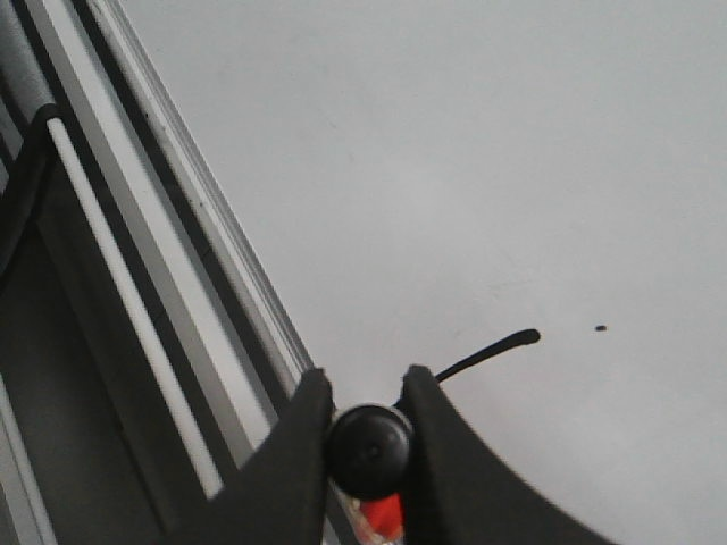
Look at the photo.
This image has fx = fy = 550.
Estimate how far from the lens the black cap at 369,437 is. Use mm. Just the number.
86
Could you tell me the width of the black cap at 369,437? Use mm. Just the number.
13
